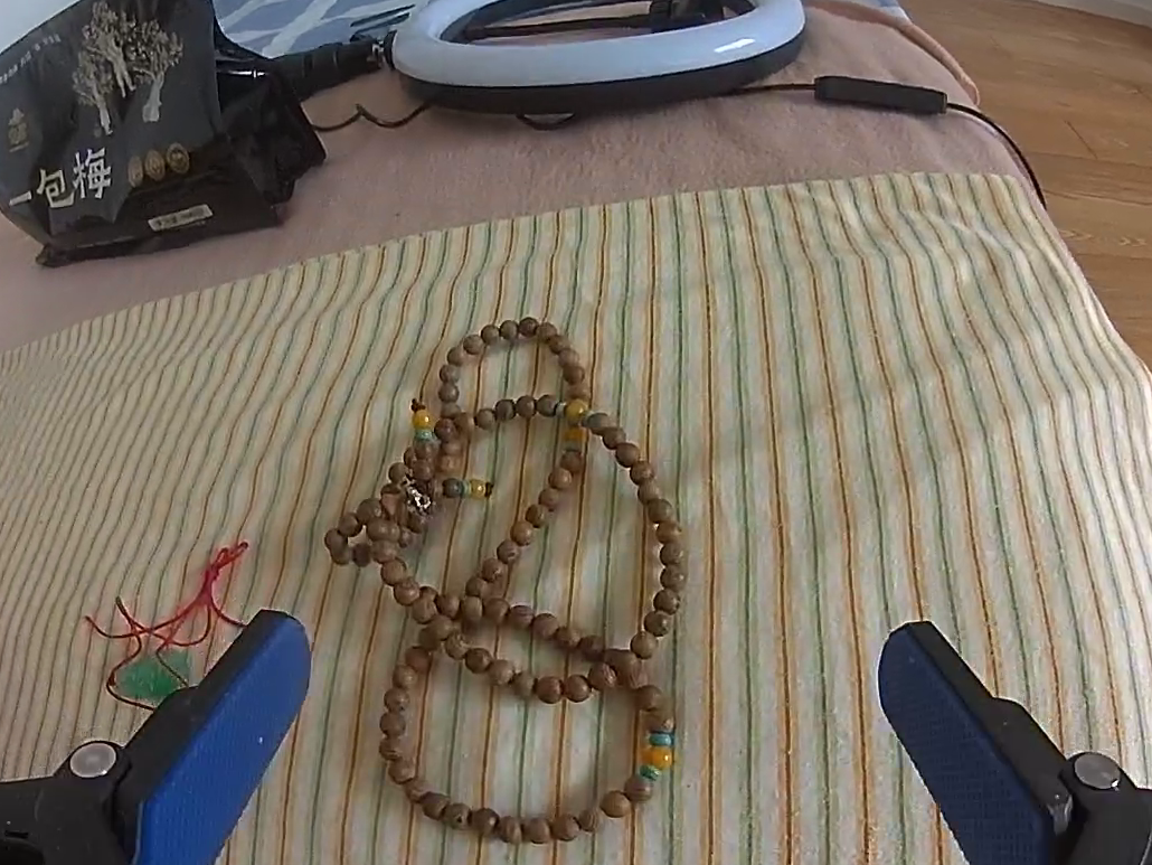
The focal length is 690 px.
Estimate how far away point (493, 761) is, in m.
0.15
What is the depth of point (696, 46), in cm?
29.6
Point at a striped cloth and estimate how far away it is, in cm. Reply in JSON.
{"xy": [884, 400], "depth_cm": 19.2}
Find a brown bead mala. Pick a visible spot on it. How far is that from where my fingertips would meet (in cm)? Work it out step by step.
Where the fingertips would meet: pixel (593, 607), depth ~ 12.9 cm
Brown bead mala: pixel (412, 500), depth ~ 17.9 cm
Ahead = object depth - fingertip depth = 17.9 - 12.9 = 5.0 cm
Right of the fingertips ~ -4.8 cm
Down from the fingertips ~ -1.4 cm
Total distance = sqrt(ahead**2 + right**2 + down**2) = sqrt(5.0**2 + (-4.8)**2 + (-1.4)**2) = 7.1 cm
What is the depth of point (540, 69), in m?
0.30
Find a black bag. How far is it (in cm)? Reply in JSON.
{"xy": [132, 132], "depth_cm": 28.1}
